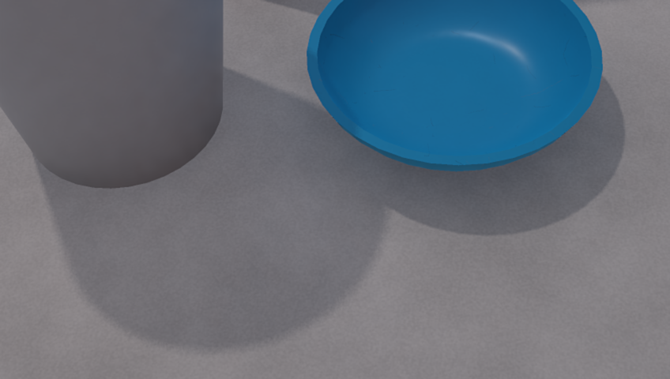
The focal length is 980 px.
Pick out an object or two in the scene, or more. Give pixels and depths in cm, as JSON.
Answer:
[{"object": "bowl", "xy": [455, 76], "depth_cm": 28.9}]

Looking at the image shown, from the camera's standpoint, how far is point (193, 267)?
256 mm

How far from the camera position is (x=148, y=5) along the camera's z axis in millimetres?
219

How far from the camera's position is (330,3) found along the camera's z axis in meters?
0.287

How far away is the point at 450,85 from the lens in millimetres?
287

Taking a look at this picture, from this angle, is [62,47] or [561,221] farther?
[561,221]

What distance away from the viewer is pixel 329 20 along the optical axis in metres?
0.283

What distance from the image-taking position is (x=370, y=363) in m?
0.237

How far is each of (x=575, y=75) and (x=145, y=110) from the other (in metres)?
0.119

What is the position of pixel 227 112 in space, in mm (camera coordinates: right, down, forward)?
(-32, -23, 289)

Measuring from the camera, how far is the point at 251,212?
266 mm

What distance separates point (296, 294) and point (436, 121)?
2.64 inches

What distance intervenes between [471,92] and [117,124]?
103 mm

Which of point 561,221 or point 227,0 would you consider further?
point 227,0

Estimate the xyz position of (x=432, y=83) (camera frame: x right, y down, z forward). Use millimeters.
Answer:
(29, -31, 288)

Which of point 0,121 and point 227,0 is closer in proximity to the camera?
point 0,121

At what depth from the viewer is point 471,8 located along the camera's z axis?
0.299m
